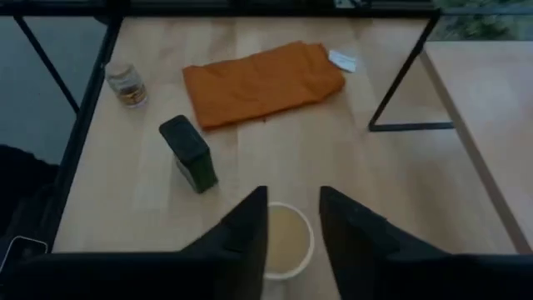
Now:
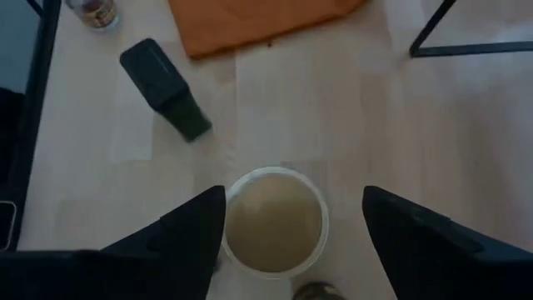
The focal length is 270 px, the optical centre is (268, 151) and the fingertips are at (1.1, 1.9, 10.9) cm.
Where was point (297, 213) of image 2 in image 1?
[292, 233]
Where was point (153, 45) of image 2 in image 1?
[184, 119]
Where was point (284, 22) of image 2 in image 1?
[276, 104]
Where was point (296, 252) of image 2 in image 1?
[292, 260]
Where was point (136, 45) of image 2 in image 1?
[172, 119]
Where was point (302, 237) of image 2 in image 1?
[296, 250]
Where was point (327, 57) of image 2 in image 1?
[309, 130]
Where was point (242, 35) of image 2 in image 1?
[245, 113]
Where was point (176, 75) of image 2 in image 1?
[200, 140]
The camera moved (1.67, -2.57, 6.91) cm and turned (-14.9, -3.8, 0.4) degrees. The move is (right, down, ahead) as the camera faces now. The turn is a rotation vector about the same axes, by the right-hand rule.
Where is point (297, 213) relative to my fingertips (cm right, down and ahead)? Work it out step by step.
In image 1: (292, 233)
Lens distortion: small
Without the rotation = (292, 233) rotated by (14.9, 3.8, -0.4) degrees = (309, 161)
Shift in y = 161 − 213 = -52 px
Pixels from centre = 161 − 151 = 10 px
Depth = (focal length × move down − pixels from centre × move ahead) ÷ shift = (270 × (-2.57) − 10 × 6.91) ÷ (-52) = (-693.9 − 69.1) ÷ (-52) = -763 ÷ (-52) = 14.7 cm
Right of the camera = (x − centre x) × depth ÷ focal length = (297 − 268) × 14.7 ÷ 270 = 1.6 cm
Down from the camera = (y − centre y) × depth ÷ focal length = (213 − 151) × 14.7 ÷ 270 = 3.4 cm
From the fingertips = (right, down, depth) − fingertips = (1.6, 3.4, 14.7) − (1.1, 1.9, 10.9) = (0.5, 1.5, 3.8) cm
Between the fingers? no
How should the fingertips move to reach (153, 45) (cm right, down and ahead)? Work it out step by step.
In image 1: (184, 119)
Lens distortion: small
Without the rotation = (184, 119) rotated by (14.9, 3.8, -0.4) degrees = (198, 46)
Shift in x = 198 − 153 = 45 px
Pixels from centre = 198 − 268 = -70 px
Depth = (focal length × move right − pixels from centre × move ahead) ÷ shift = (270 × 1.67 − (-70) × 6.91) ÷ 45 = (450.9 − (-483.7)) ÷ 45 = 934.6 ÷ 45 = 20.8 cm
Right of the camera = (x − centre x) × depth ÷ focal length = (153 − 268) × 20.8 ÷ 270 = -8.9 cm
Down from the camera = (y − centre y) × depth ÷ focal length = (45 − 151) × 20.8 ÷ 270 = -8.2 cm
From the fingertips = (right, down, depth) − fingertips = (-8.9, -8.2, 20.8) − (1.1, 1.9, 10.9) = (-10.0, -10.1, 9.9) cm
Between the fingers? no
